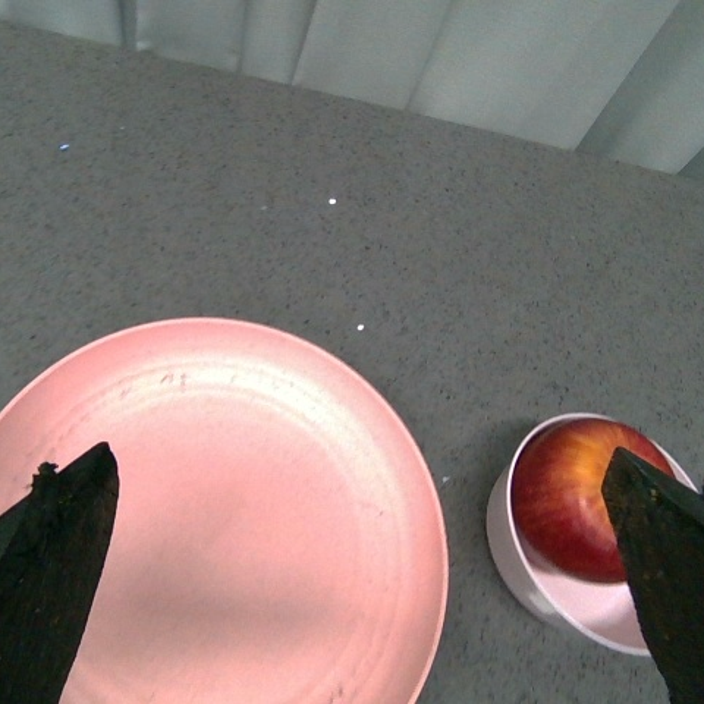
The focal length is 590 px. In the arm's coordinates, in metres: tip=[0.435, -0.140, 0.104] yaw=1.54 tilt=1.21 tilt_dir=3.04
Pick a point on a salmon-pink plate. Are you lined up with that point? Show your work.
Salmon-pink plate: pixel (276, 572)
Spot straight below the gripper: (227, 681)
Error right in the image ≈ 0.019 m
Error up in the image ≈ 0.046 m
Image right, in the arm's axes = (cos(yaw), sin(yaw)) = (cos(1.54), sin(1.54)) = (0.031, 1.000)
Image up, in the arm's axes = (-sin(yaw), cos(yaw)) = (-1.000, 0.031)
Move = error right × image right + error up × image up = 0.019 × (0.031, 1.000) + 0.046 × (-1.000, 0.031) = (-0.045, 0.020) m
New position = tip + move = (0.435, -0.140) + (-0.045, 0.020) = (0.390, -0.120) m
Length of the move = √((-0.045)² + 0.020²) = 0.049 m
Lined up (within 0.02 m)? 0.049 ≥ 0.02, so no
